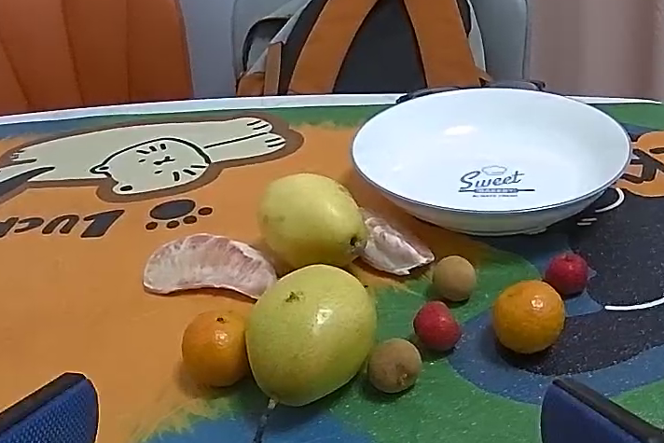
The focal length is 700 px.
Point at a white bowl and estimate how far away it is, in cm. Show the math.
Pixel: (490, 159)
Edges: (353, 161), (627, 161)
Size in pixels = 627 − 353 = 274 px
True size ≈ 19.8 cm
Distance from the camera = focal length × true size / size in pixels = 700 × 19.8 / 274 = 50.6 cm
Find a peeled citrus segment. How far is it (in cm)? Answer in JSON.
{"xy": [396, 252], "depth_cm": 42.8}
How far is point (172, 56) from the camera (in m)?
1.24
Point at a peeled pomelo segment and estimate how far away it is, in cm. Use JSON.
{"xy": [200, 260], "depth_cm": 45.1}
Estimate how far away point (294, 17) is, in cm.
102.1
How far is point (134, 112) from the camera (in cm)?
77.1
